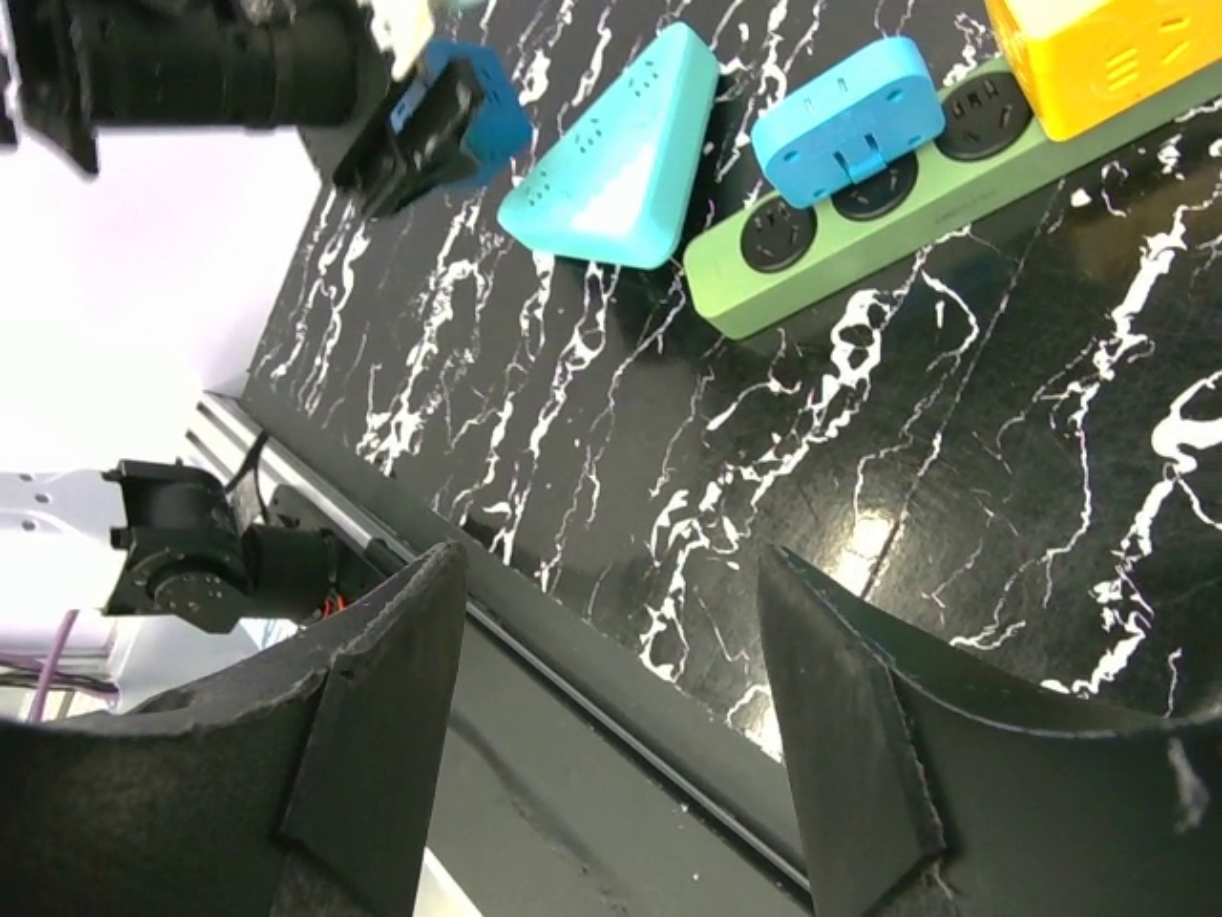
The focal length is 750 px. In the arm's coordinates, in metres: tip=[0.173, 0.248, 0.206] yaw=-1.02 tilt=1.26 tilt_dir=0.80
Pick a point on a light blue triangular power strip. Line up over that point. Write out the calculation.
Light blue triangular power strip: at (604, 199)
Spot straight below the gripper: (913, 630)
Error right in the picture ≈ -0.111 m
Error up in the picture ≈ 0.218 m
Picture right, in the arm's axes = (cos(yaw), sin(yaw)) = (cos(-1.02), sin(-1.02)) = (0.523, -0.852)
Picture up, in the arm's axes = (-sin(yaw), cos(yaw)) = (0.852, 0.523)
Move = error right × picture right + error up × picture up = -0.111 × (0.523, -0.852) + 0.218 × (0.852, 0.523) = (0.128, 0.209) m
Goal = tip + move = (0.173, 0.248) + (0.128, 0.209) = (0.301, 0.457) m
Length of the move = √(0.128² + 0.209²) = 0.245 m
Lined up already (within 0.02 m)? 0.245 ≥ 0.02, so no
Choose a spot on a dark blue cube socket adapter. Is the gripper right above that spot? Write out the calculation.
Dark blue cube socket adapter: at (871, 109)
Spot straight below the gripper: (913, 630)
Error right in the picture ≈ 0.032 m (measured in the arm's xy plane; from this camera angle, the point appears left of the landing spot)
Error up in the picture ≈ 0.173 m
Picture right, in the arm's axes = (cos(yaw), sin(yaw)) = (cos(-1.02), sin(-1.02)) = (0.523, -0.852)
Picture up, in the arm's axes = (-sin(yaw), cos(yaw)) = (0.852, 0.523)
Move = error right × picture right + error up × picture up = 0.032 × (0.523, -0.852) + 0.173 × (0.852, 0.523) = (0.164, 0.063) m
Goal = tip + move = (0.173, 0.248) + (0.164, 0.063) = (0.337, 0.311) m
Length of the move = √(0.164² + 0.063²) = 0.176 m
Lined up (within 0.02 m)? 0.176 ≥ 0.02, so no
